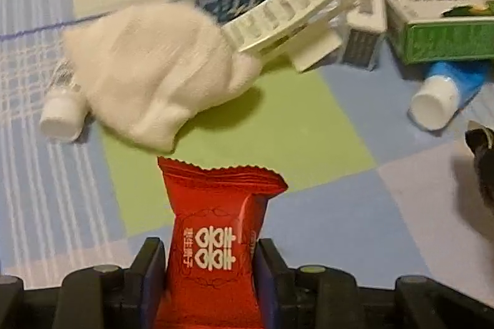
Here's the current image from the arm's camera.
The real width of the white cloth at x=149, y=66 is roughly 3.2 in.
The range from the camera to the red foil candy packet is 5.4 in.
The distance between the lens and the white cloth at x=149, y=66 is 9.7 in.
